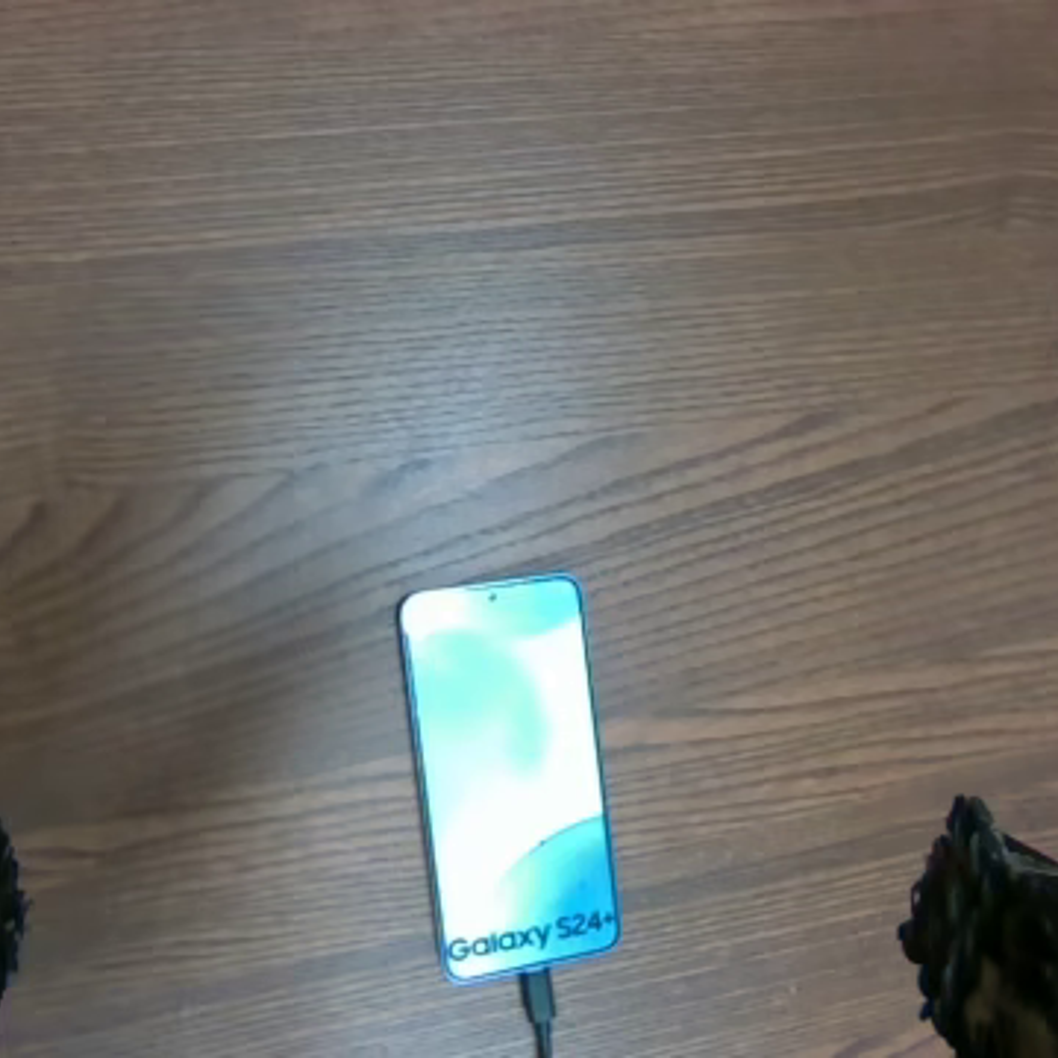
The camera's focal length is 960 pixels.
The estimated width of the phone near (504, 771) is 2.9 in.
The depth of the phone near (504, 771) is 15.3 in.
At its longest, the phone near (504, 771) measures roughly 6.2 in.
